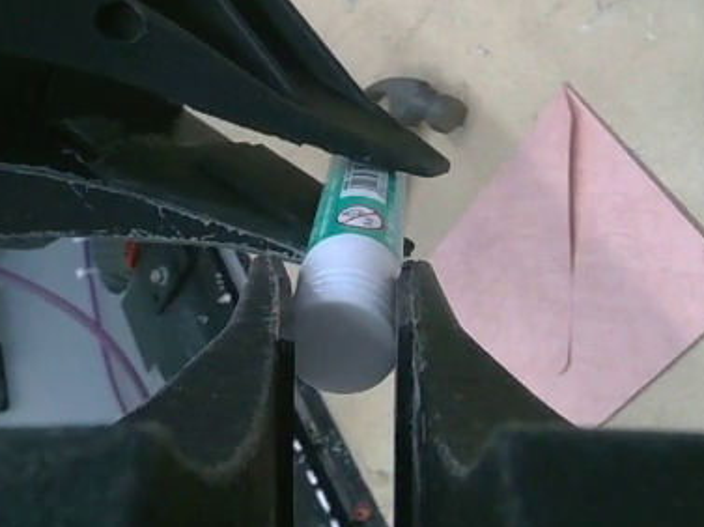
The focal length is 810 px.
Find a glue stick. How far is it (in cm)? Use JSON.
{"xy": [346, 356], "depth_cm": 13.6}
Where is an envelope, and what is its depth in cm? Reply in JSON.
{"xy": [589, 279], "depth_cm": 32.8}
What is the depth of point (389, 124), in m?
0.192
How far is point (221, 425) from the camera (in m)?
0.082
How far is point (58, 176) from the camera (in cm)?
16.9
